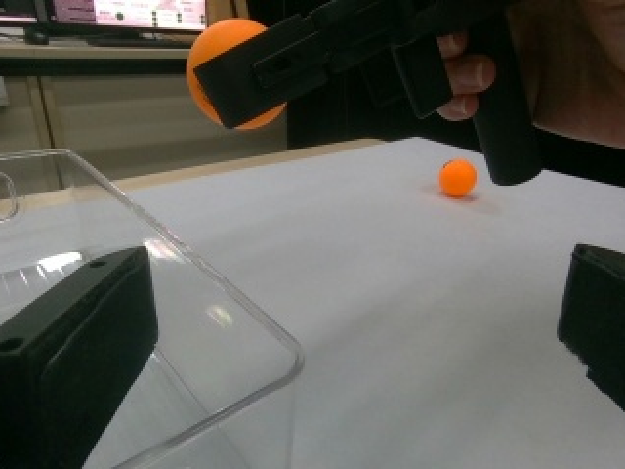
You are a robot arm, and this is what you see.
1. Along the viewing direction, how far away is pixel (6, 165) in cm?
About 26.0cm.
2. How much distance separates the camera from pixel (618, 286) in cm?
Approximately 7.5cm.
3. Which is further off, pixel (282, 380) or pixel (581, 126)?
Pixel (581, 126).
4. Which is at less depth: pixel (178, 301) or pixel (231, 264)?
Pixel (178, 301) is the nearer one.
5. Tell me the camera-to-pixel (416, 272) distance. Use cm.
Somewhere near 31.5cm.
